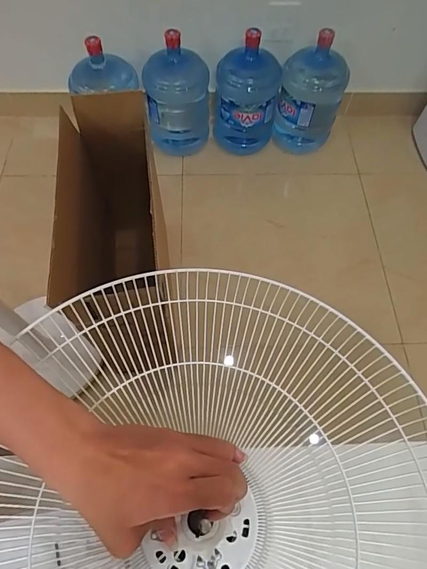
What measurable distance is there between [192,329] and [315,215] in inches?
48.04

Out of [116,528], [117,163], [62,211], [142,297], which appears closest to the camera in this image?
[116,528]

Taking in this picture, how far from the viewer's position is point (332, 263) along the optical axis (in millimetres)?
1424

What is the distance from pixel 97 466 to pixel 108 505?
0.092 feet

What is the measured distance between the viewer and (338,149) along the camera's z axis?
5.202 ft

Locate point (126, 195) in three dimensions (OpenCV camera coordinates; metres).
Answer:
(-0.328, -0.334, 1.409)

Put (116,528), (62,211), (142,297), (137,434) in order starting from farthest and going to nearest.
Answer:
(62,211), (142,297), (137,434), (116,528)

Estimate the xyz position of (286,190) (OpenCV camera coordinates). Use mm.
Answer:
(311, -396, 1586)

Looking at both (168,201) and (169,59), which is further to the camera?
(168,201)

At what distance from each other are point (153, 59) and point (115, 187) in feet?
1.73

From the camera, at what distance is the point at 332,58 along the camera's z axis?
1.29m

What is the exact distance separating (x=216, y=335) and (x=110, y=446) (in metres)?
0.16

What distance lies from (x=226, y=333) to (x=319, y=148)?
4.768 feet

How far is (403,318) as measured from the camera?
4.381ft

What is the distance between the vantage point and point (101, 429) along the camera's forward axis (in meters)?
0.31

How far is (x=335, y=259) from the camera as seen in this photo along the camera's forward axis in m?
1.42

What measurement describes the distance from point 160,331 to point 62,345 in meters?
0.10

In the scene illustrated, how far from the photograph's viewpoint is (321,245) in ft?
4.78

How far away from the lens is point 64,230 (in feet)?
5.10

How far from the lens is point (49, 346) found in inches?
14.33

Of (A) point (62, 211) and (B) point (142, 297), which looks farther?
(A) point (62, 211)

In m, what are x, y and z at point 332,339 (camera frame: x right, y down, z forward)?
(0.122, 0.056, 0.384)

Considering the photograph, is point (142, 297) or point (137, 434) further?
point (142, 297)
